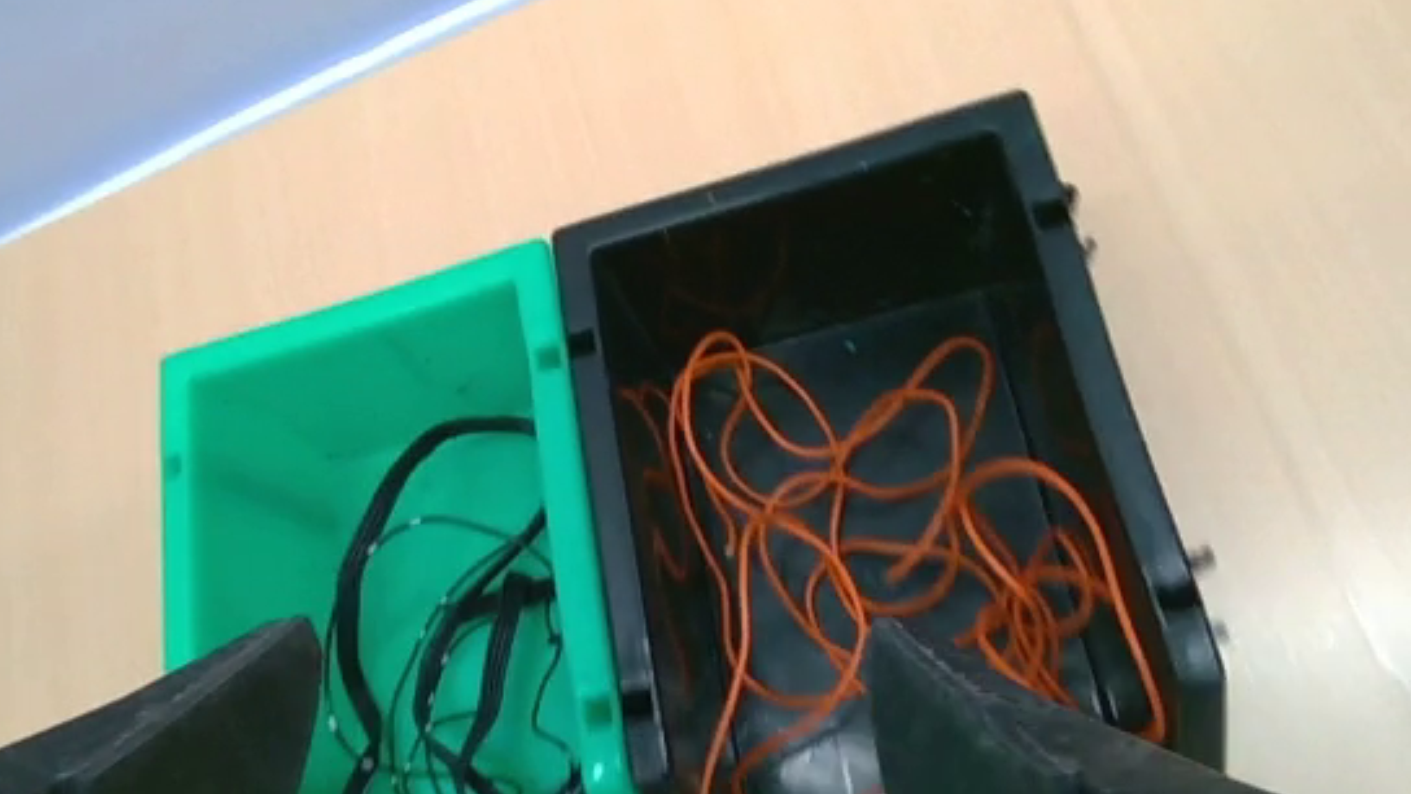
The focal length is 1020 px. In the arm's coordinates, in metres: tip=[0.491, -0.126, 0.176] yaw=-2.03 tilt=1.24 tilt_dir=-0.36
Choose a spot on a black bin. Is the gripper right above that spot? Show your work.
Black bin: pixel (849, 255)
Spot straight below the gripper: (763, 751)
Error right in the picture ≈ 0.038 m
Error up in the picture ≈ 0.126 m
Picture right, in the arm's axes = (cos(yaw), sin(yaw)) = (cos(-2.03), sin(-2.03)) = (-0.443, -0.896)
Picture up, in the arm's axes = (-sin(yaw), cos(yaw)) = (0.896, -0.443)
Move = error right × picture right + error up × picture up = 0.038 × (-0.443, -0.896) + 0.126 × (0.896, -0.443) = (0.096, -0.090) m
Target = tip + move = (0.491, -0.126) + (0.096, -0.090) = (0.587, -0.216) m
Distance to move = √(0.096² + (-0.090)²) = 0.132 m
Lined up (within 0.02 m)? 0.132 ≥ 0.02, so no
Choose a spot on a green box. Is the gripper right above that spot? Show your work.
Green box: pixel (291, 416)
Spot straight below the gripper: (763, 751)
Error right in the picture ≈ -0.130 m
Error up in the picture ≈ 0.101 m
Picture right, in the arm's axes = (cos(yaw), sin(yaw)) = (cos(-2.03), sin(-2.03)) = (-0.443, -0.896)
Picture up, in the arm's axes = (-sin(yaw), cos(yaw)) = (0.896, -0.443)
Move = error right × picture right + error up × picture up = -0.130 × (-0.443, -0.896) + 0.101 × (0.896, -0.443) = (0.148, 0.072) m
Target = tip + move = (0.491, -0.126) + (0.148, 0.072) = (0.639, -0.054) m
Distance to move = √(0.148² + 0.072²) = 0.165 m
Lined up (within 0.02 m)? 0.165 ≥ 0.02, so no
